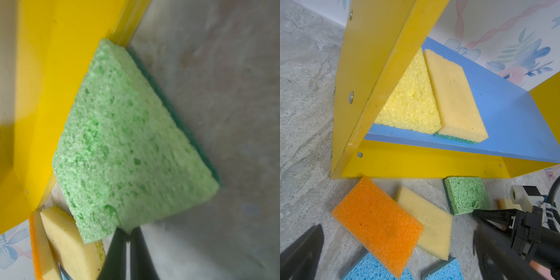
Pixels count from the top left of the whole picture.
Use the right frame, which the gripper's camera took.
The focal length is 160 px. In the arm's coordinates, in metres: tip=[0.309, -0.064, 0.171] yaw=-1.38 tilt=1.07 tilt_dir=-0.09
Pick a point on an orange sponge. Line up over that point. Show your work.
Orange sponge: pixel (379, 223)
Where the gripper would land: (343, 240)
Gap right in the image: about 0.038 m
Gap up in the image: about 0.019 m
Image right, in the arm's axes = (cos(yaw), sin(yaw)) = (cos(-1.38), sin(-1.38)) = (0.190, -0.982)
Image up, in the arm's axes = (-sin(yaw), cos(yaw)) = (0.982, 0.190)
Move = gap right * image right + gap up * image up = 0.038 * (0.190, -0.982) + 0.019 * (0.982, 0.190) = (0.026, -0.034) m
New position = tip + move = (0.309, -0.064) + (0.026, -0.034) = (0.335, -0.098) m
Length of the move = sqrt(0.026^2 + (-0.034)^2) = 0.043 m
Lined up before the move (within 0.02 m)? 0.043 >= 0.02, so no
